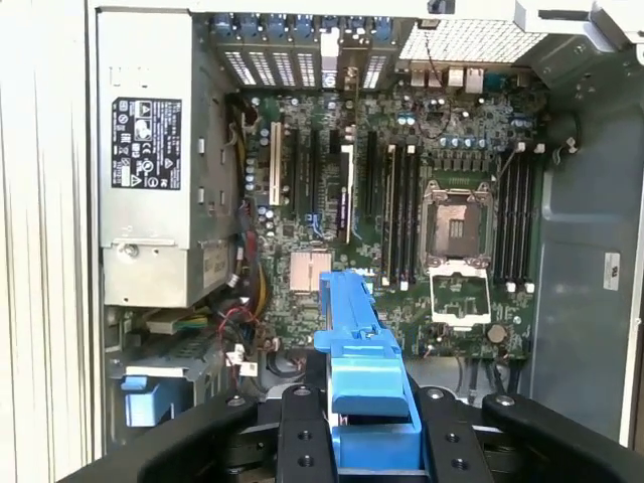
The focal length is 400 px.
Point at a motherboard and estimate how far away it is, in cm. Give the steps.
Location: (400, 186)
Endpoints: (256, 211), (538, 217)
Apparent size = sqrt((538 - 256)^2 + (217 - 211)^2) = 282 px
Real size ≈ 31.1 cm
Distance from the camera = focal length * real size / apparent size = 400 * 31.1 / 282 = 44.1 cm
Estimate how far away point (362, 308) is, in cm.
17.5
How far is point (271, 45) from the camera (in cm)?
32.1
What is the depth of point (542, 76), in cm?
37.5
